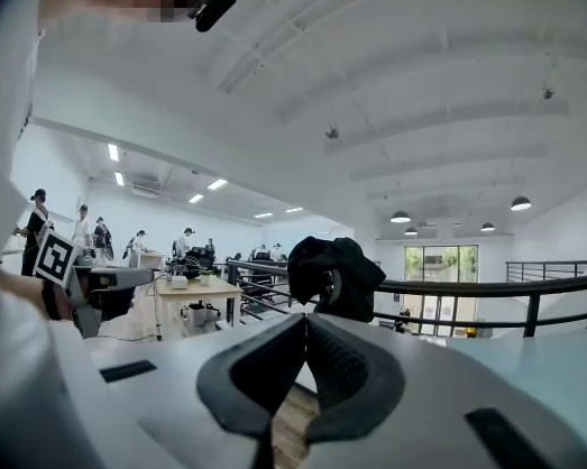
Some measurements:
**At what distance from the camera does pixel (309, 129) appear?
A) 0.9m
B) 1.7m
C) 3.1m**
C)

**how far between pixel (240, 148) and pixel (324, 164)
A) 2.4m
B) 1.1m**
A)

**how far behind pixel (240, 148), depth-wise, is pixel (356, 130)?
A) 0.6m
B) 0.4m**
A)

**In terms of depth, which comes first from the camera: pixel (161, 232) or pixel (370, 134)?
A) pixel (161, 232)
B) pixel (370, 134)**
B)

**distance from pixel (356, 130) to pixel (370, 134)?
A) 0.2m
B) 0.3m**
B)

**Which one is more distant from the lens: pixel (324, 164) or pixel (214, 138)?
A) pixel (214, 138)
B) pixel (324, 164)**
B)

